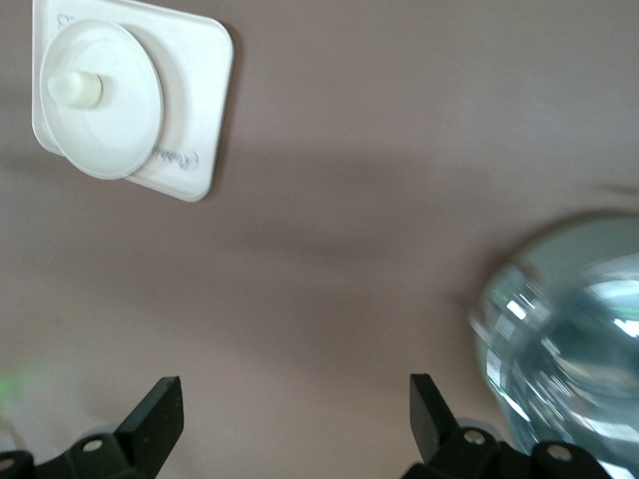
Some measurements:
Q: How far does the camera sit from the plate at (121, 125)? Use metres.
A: 0.524 metres
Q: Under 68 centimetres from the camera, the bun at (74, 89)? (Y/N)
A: Y
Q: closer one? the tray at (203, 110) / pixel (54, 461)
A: pixel (54, 461)
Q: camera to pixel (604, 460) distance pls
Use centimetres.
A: 34.6 centimetres
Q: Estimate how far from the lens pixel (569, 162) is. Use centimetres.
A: 37.4 centimetres
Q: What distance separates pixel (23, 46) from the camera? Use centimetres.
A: 54.9 centimetres
